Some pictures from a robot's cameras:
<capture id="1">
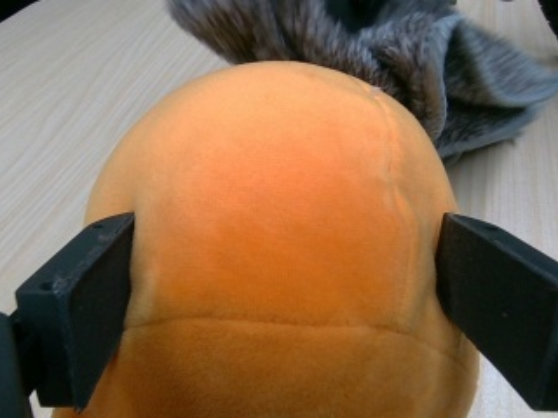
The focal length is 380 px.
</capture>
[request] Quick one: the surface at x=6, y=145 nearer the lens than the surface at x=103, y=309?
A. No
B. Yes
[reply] A
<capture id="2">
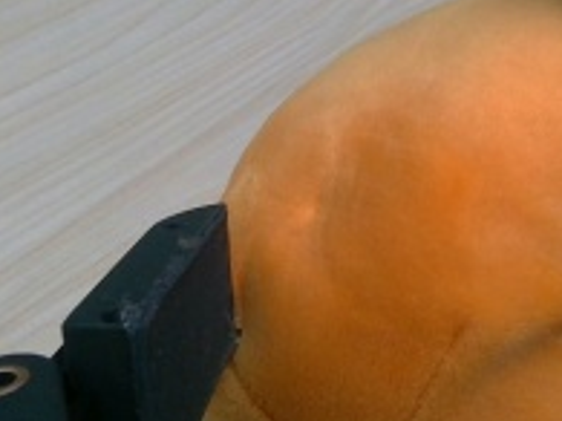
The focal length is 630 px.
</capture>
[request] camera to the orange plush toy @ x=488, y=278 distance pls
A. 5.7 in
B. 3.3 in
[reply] B
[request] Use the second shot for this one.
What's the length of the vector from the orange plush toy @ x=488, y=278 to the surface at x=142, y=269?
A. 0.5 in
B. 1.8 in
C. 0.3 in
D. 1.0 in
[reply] B
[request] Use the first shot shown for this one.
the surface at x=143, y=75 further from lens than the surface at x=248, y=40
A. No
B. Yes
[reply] B
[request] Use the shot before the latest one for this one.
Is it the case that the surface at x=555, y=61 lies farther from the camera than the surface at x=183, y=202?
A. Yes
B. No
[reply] A
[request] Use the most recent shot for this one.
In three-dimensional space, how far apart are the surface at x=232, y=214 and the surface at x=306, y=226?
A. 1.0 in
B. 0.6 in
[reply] B
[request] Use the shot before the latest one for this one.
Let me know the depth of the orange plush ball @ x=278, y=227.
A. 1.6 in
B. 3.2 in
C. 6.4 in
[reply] B
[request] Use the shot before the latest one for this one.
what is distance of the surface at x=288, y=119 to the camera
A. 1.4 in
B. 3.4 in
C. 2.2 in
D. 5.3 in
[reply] B
